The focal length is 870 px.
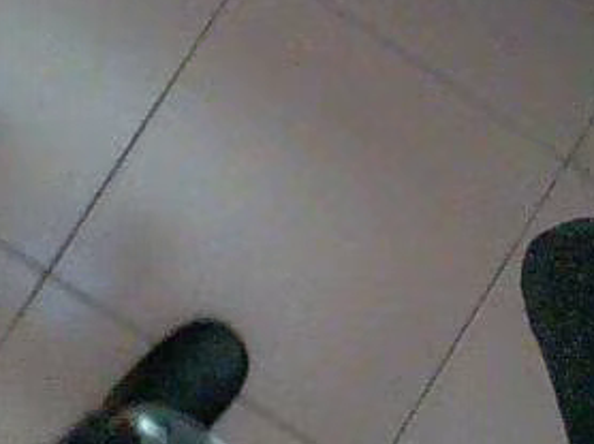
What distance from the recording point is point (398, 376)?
2.263 feet

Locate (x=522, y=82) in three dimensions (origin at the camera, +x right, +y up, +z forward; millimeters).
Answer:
(176, 112, 705)

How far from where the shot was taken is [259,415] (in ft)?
2.224

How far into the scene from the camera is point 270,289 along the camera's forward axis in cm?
68.0

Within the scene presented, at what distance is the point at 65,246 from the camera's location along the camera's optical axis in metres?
0.648

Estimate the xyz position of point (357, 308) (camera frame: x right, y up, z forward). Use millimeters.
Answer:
(46, -67, 687)

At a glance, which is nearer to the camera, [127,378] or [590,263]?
[590,263]

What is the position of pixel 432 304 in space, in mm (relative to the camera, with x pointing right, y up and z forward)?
(104, -63, 694)

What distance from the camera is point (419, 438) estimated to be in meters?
0.689

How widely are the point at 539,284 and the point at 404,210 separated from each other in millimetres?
590

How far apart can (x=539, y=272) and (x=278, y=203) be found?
573 millimetres

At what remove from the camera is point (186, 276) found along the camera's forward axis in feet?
2.190

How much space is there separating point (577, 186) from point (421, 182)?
0.125 metres

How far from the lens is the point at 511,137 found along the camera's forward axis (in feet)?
2.315

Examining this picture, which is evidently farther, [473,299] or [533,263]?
[473,299]

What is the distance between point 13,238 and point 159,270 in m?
0.116

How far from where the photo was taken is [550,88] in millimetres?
710

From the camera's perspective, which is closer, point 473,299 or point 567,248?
point 567,248

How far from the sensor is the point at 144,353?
662 mm

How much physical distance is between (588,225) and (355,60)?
1.943 ft

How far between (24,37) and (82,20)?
4.7 centimetres
